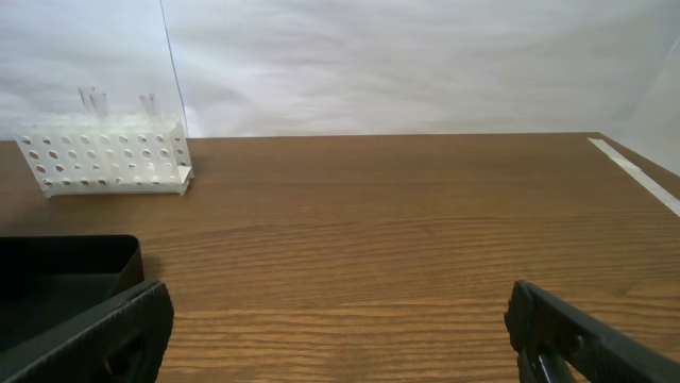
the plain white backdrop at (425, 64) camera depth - 23.1 inches
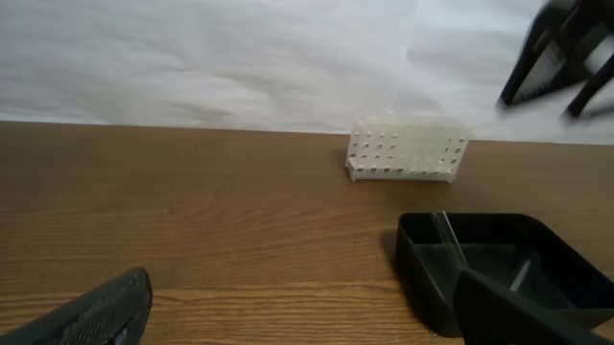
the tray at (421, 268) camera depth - 11.8 inches
